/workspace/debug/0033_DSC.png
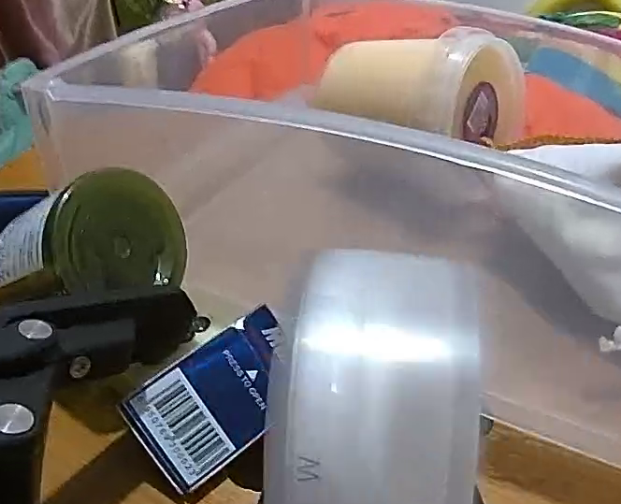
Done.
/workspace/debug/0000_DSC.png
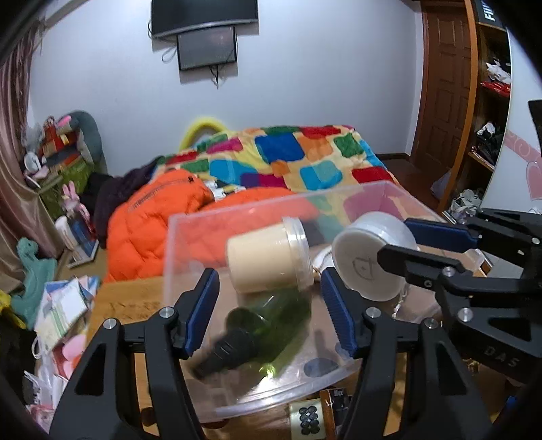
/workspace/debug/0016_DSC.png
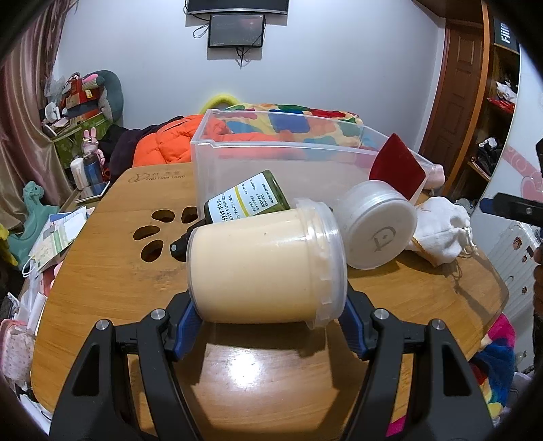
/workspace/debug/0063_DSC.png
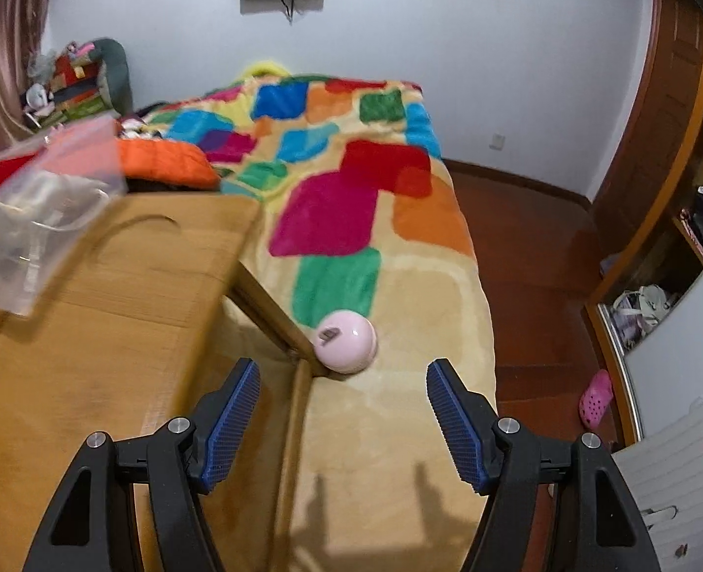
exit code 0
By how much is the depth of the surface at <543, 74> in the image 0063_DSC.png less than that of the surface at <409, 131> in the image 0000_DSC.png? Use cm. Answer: 76.2 cm.
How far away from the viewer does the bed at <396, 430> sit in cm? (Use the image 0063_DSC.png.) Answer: 24.0 cm.
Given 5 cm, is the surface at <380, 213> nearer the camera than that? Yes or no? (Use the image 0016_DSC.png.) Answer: No.
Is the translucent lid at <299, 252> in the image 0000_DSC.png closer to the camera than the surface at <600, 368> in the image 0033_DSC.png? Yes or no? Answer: No.
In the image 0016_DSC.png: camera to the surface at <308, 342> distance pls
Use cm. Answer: 10.5 cm.
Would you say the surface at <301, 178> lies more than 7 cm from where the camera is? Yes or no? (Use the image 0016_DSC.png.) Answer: Yes.
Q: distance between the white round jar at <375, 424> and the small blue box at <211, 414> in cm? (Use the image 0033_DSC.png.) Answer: 6.3 cm.
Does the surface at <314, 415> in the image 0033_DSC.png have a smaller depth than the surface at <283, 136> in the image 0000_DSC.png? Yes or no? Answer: Yes.
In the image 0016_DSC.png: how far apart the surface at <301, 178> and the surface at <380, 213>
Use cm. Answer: 7.2 cm.
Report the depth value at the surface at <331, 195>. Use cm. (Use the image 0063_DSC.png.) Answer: 41.6 cm.
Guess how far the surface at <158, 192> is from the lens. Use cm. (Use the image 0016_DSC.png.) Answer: 21.6 cm.
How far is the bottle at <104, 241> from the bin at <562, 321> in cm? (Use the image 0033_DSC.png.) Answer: 10.9 cm.
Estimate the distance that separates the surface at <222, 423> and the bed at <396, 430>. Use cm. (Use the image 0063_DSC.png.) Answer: 20.1 cm.
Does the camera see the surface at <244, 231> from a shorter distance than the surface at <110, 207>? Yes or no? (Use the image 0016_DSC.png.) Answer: Yes.
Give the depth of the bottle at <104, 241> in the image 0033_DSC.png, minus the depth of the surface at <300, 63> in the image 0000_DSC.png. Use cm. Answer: -112.5 cm.
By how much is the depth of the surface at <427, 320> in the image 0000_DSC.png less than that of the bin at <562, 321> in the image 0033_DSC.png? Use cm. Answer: 5.7 cm.
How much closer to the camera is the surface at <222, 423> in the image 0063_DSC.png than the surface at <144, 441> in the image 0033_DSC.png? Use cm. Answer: 5.0 cm.
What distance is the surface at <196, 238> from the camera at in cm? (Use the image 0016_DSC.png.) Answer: 9.0 cm.
